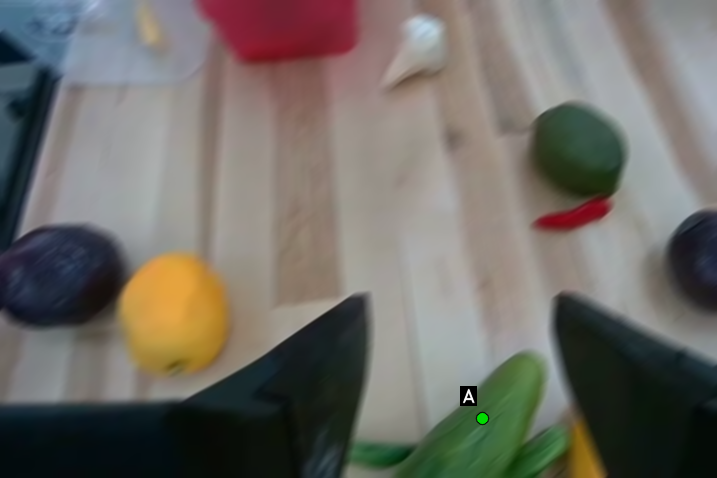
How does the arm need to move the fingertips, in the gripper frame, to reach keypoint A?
Roughly 2.0 cm to the right, 11.0 cm down and 8.3 cm forward.

